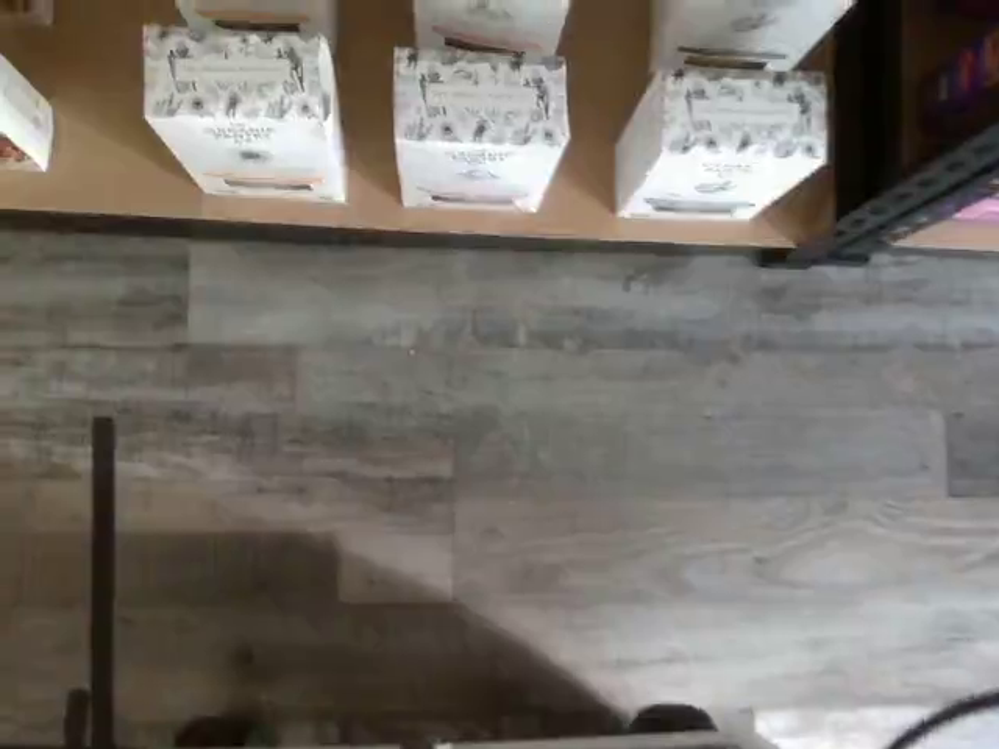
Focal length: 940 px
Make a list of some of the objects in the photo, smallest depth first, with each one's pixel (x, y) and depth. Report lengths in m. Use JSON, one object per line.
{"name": "white floral box", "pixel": [253, 114], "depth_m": 0.645}
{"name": "white floral box", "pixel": [487, 131], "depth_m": 0.659}
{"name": "white floral box", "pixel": [700, 144], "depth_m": 0.669}
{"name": "black metal shelf", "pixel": [881, 203], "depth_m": 0.723}
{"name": "white floral box", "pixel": [27, 127], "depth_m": 0.762}

